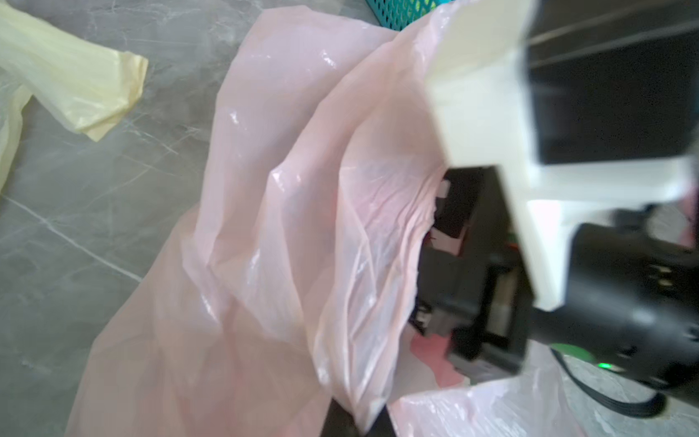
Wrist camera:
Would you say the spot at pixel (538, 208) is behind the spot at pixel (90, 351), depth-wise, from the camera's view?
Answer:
No.
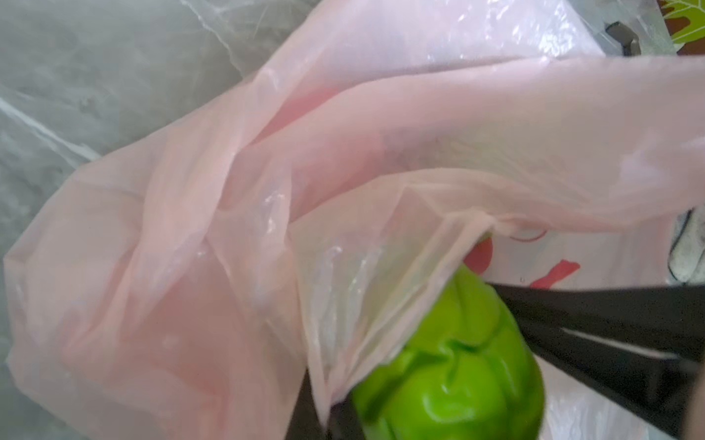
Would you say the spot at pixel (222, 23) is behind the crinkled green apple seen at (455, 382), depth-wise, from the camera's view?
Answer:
Yes.
